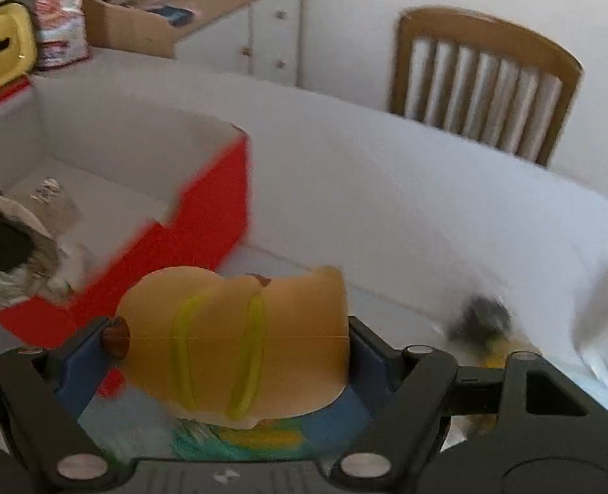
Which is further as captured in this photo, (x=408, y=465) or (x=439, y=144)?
(x=439, y=144)

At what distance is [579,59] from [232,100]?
0.884 metres

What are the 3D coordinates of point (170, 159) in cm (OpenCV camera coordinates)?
(-12.1, -8.0, 42.8)

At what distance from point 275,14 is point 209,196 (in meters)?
0.865

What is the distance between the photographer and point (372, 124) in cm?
60.6

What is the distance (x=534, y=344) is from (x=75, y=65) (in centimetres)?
75.9

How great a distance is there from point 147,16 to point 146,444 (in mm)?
673

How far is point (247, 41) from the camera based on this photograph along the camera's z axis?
974mm

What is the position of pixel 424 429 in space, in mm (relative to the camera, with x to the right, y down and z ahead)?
(19, 28, 70)

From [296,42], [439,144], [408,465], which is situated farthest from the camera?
[296,42]

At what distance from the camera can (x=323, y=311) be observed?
0.113 metres

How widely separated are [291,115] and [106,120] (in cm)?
25.1

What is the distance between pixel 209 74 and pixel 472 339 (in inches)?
21.05

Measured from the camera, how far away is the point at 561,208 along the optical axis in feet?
1.686

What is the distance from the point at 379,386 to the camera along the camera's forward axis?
101mm

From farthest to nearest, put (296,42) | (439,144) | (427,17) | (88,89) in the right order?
(296,42) > (427,17) > (439,144) > (88,89)

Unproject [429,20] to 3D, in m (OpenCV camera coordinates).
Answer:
(0.296, -0.493, 0.982)

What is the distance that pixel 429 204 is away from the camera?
19.68 inches

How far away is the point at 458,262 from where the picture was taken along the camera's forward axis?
0.441 metres

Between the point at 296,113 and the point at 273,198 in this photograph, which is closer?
the point at 273,198

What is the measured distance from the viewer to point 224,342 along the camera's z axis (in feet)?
0.351

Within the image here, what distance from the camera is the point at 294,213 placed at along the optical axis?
0.473 metres
